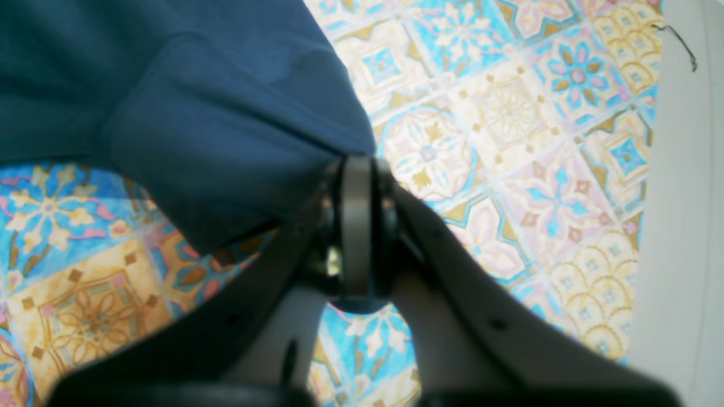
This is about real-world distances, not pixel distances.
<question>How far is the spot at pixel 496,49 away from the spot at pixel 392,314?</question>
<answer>Roughly 26.0 cm.</answer>
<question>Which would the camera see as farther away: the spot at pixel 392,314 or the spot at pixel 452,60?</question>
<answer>The spot at pixel 452,60.</answer>
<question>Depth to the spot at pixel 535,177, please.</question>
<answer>Roughly 29.2 cm.</answer>
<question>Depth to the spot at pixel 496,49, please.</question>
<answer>Roughly 31.0 cm.</answer>
